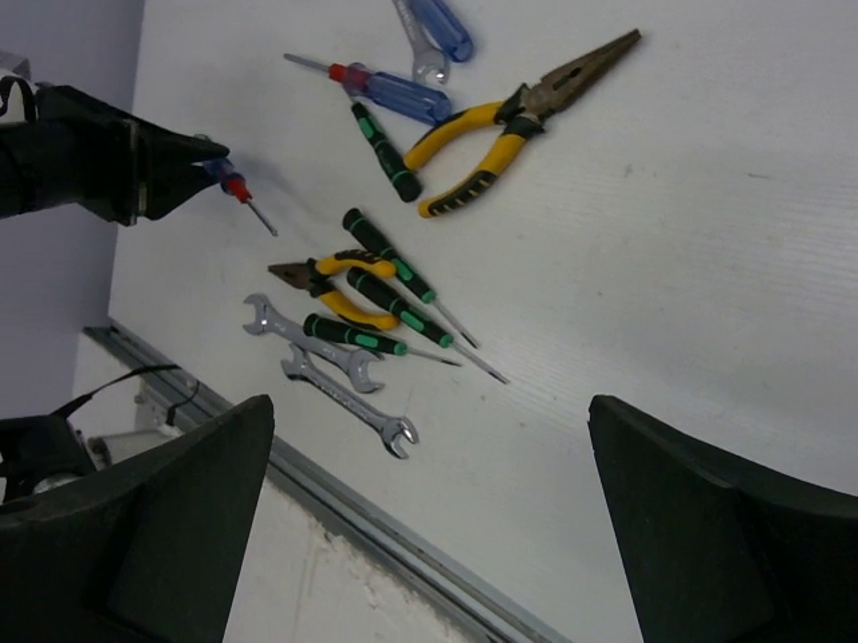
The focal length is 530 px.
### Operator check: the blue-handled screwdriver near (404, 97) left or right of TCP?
I'm going with left.

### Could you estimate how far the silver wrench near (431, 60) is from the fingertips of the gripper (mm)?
The fingertips are 299 millimetres from the silver wrench near (431, 60).

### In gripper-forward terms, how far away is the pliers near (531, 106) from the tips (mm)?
216 millimetres along the approach axis.

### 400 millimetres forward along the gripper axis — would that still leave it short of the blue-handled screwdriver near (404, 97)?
nope

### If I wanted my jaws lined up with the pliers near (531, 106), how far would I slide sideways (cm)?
It comes to 6.0 centimetres to the right.

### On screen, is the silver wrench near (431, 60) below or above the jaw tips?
In the picture, the silver wrench near (431, 60) is above the jaw tips.

